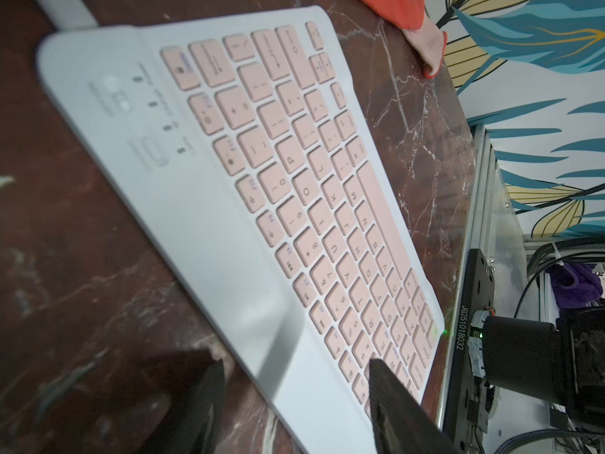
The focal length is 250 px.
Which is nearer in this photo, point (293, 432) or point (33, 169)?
point (33, 169)

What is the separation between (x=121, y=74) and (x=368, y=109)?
0.514 ft

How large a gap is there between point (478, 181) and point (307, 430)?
1.253 feet

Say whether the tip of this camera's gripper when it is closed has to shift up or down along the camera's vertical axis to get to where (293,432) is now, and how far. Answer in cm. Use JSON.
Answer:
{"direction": "down", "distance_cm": 4.0}

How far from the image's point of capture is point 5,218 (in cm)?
6.4

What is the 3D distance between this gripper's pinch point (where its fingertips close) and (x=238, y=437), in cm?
3.8

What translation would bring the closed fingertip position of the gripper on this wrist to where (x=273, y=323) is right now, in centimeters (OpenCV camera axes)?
(-1.0, -0.9, 1.9)

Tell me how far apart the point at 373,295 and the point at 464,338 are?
0.524 feet

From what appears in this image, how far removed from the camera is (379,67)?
0.205 metres

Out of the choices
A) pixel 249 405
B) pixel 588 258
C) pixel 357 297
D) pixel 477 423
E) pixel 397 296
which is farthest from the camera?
pixel 588 258

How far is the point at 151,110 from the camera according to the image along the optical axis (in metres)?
0.086

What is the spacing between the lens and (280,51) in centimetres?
12.9

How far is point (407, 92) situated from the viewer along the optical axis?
23.7 cm

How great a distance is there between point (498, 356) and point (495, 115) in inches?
13.44

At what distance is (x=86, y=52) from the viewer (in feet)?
0.250

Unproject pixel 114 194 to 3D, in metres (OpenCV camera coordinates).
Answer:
(-0.061, -0.010, 0.081)

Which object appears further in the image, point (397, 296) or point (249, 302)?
point (397, 296)

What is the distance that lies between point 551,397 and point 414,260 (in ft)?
0.513

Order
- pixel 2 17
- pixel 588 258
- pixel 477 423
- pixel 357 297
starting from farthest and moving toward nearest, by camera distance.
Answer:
pixel 588 258, pixel 477 423, pixel 357 297, pixel 2 17

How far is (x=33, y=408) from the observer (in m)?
0.065

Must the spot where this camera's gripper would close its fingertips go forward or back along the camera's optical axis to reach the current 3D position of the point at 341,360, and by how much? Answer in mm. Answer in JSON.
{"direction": "forward", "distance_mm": 45}

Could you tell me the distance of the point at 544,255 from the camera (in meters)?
0.517

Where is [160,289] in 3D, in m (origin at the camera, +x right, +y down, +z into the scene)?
(-0.050, 0.021, 0.087)

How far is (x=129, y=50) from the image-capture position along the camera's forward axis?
0.273ft

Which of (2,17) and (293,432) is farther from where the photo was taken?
(293,432)

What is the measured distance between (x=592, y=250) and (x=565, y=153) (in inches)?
8.43

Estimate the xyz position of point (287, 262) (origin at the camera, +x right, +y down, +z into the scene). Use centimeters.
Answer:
(-0.8, 1.6, 12.1)
